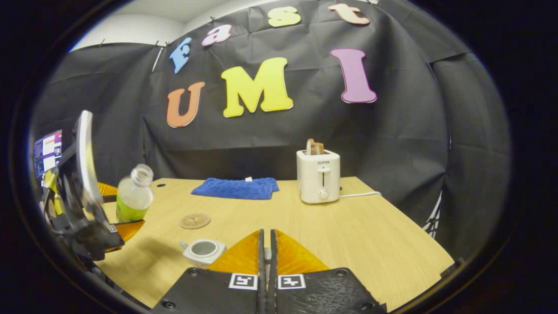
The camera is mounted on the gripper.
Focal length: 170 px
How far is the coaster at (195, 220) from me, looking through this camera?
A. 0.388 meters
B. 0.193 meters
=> A
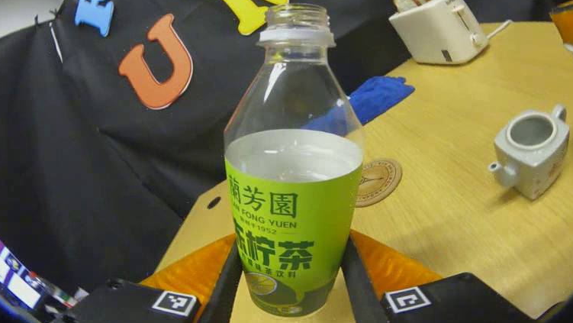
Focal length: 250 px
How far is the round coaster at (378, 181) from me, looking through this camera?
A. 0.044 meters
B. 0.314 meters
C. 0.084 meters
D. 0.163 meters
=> B
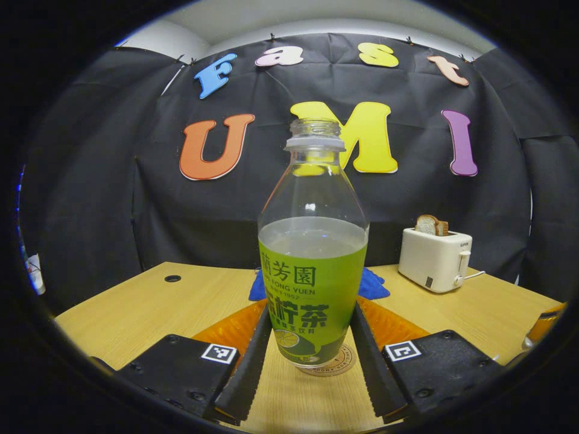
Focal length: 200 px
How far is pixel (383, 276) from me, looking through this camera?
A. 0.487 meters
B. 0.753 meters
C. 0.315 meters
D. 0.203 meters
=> A
